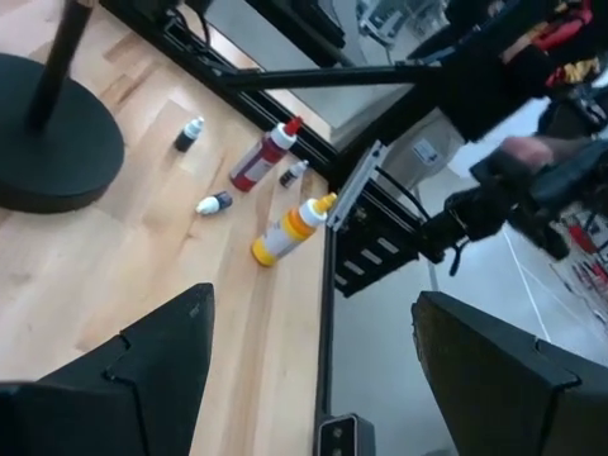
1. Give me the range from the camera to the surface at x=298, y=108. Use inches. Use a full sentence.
The surface at x=298, y=108 appears at a camera distance of 29.4in.
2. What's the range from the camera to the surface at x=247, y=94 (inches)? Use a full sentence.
The z-distance from the camera to the surface at x=247, y=94 is 24.7in.
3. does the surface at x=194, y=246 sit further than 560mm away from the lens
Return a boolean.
False
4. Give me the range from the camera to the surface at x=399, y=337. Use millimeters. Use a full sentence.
The surface at x=399, y=337 is at a depth of 2206mm.
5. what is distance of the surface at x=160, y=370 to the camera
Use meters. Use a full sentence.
The surface at x=160, y=370 sits 0.066m from the camera.
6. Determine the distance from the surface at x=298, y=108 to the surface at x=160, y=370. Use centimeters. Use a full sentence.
The 3D distance between the surface at x=298, y=108 and the surface at x=160, y=370 comes to 72.1cm.
